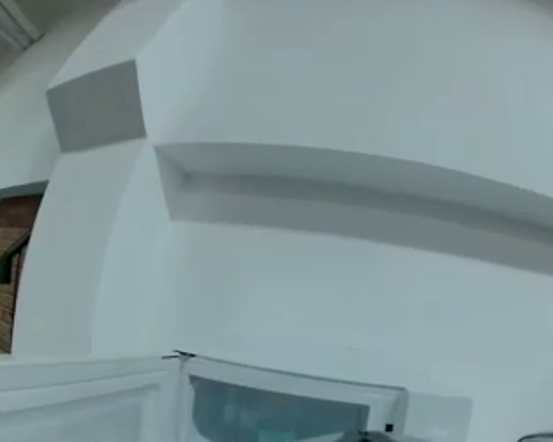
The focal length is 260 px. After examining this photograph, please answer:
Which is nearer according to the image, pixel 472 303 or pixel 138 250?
pixel 472 303

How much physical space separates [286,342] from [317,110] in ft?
1.913

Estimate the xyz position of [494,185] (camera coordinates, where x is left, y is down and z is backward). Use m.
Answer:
(-0.513, -0.123, -0.525)

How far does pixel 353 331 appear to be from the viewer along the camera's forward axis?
1.954 feet

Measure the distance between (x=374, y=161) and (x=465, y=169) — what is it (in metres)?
0.219

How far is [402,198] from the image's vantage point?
28.04 inches

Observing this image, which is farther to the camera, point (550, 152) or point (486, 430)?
point (550, 152)

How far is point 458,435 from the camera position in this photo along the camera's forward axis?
21.2 cm

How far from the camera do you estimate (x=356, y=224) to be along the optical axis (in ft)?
2.327

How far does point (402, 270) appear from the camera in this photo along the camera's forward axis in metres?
0.629

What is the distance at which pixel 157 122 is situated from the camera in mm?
768

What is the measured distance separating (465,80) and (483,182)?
1.087 ft

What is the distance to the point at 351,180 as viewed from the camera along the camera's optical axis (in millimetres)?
725

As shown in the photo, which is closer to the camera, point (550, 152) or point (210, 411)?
point (210, 411)

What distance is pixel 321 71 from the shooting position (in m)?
0.730

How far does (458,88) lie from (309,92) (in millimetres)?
403

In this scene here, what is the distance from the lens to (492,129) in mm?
553

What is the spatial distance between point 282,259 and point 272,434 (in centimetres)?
44.0

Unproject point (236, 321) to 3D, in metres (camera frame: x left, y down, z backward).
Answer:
(0.112, 0.253, -0.679)

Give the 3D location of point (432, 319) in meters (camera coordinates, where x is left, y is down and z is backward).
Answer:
(-0.388, 0.239, -0.558)

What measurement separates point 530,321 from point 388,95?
0.746 m
